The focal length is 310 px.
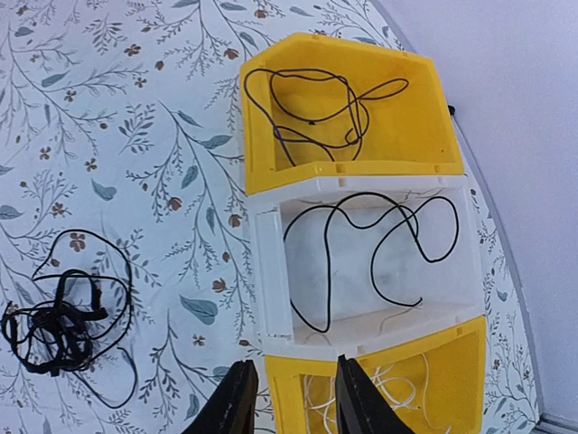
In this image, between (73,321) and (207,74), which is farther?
(207,74)

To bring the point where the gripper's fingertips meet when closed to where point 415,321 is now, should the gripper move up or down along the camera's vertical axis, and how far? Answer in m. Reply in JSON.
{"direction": "down", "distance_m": 0.029}

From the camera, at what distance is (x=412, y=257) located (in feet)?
0.952

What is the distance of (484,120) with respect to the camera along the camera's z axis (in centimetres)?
33.1

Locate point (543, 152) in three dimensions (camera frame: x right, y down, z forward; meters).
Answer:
(0.294, -0.073, 0.270)

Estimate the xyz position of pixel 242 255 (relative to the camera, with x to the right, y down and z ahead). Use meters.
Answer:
(-0.040, 0.034, 0.253)

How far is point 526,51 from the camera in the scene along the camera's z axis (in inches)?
9.26

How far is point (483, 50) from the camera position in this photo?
0.934 ft

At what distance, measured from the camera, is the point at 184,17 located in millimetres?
280

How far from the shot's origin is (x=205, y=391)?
0.731 ft

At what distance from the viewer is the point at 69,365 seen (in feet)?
0.586

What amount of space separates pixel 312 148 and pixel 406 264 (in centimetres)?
14.6

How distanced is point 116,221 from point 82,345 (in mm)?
109

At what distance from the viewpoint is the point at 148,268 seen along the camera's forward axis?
0.757 ft

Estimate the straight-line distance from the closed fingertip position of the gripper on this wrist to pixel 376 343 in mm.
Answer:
114

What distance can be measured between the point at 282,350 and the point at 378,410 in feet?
0.502

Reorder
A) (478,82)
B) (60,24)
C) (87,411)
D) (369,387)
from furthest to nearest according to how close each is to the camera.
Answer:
(478,82) → (60,24) → (87,411) → (369,387)

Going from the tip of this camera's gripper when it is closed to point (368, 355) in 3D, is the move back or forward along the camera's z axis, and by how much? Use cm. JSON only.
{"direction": "forward", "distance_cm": 8.9}

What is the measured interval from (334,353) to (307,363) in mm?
21

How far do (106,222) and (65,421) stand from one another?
19.1 cm

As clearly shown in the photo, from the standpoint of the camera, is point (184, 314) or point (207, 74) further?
point (207, 74)

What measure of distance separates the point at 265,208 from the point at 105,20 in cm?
29.0

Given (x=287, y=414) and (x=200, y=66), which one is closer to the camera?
(x=287, y=414)

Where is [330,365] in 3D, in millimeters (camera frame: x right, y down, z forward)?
(26, 96, 180)

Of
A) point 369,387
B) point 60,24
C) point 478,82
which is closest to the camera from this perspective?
point 369,387

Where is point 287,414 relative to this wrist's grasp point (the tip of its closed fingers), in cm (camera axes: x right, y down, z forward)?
(-0.3, 9.9, 10.7)

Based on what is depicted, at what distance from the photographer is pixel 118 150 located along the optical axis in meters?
0.240
